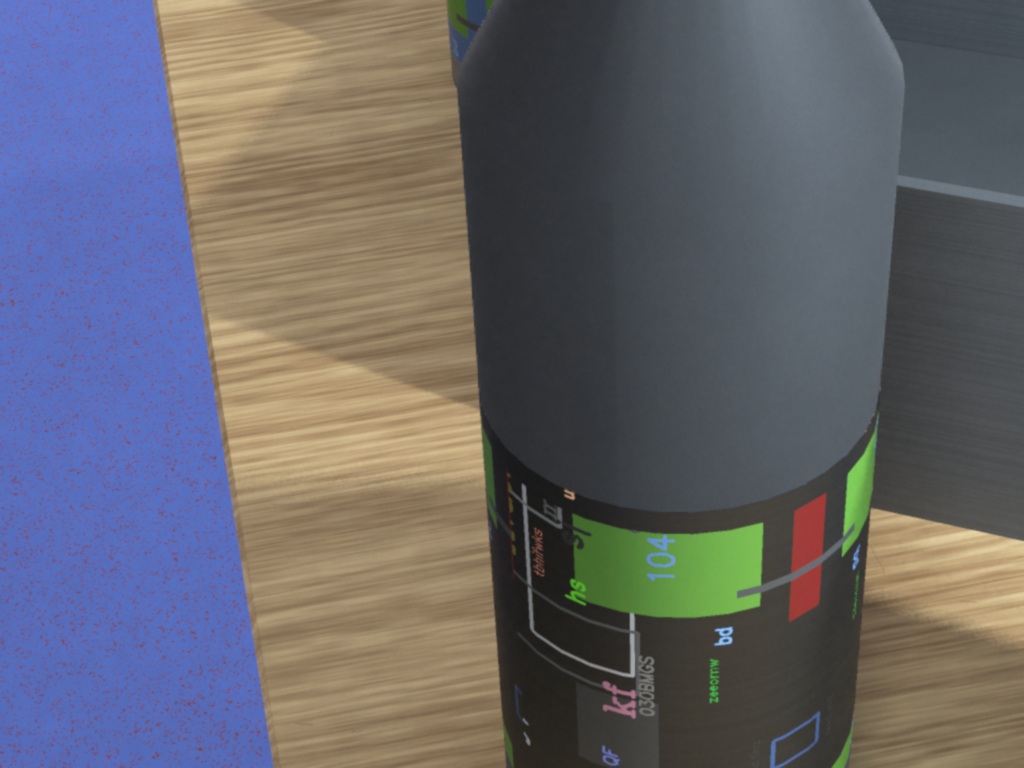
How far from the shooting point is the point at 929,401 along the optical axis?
645 mm

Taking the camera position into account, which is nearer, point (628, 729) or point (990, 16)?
point (628, 729)

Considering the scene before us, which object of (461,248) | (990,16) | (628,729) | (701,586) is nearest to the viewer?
(701,586)

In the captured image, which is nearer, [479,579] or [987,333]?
[987,333]

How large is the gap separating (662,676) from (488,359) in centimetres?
8.3

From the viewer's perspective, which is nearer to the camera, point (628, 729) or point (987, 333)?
point (628, 729)

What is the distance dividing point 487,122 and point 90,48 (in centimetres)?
193.0

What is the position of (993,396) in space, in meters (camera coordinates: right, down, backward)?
(0.137, 0.004, -0.635)

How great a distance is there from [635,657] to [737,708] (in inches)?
1.13

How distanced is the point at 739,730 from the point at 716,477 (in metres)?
0.08

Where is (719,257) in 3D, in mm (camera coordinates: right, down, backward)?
(39, -24, -417)

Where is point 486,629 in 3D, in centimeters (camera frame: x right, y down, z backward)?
(-0.7, 7.1, -64.9)

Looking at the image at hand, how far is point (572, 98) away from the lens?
41.1 centimetres

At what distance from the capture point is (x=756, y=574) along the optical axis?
47.5 centimetres

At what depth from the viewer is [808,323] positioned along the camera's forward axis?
0.43 meters

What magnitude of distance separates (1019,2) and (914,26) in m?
0.04

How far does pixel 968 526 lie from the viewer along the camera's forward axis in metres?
0.67

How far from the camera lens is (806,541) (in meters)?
0.48

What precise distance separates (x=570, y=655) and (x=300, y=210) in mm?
344

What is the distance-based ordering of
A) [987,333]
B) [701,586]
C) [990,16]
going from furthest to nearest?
[990,16]
[987,333]
[701,586]

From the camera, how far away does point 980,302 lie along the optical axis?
0.62 m

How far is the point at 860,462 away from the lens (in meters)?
0.48

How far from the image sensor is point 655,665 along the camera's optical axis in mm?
491
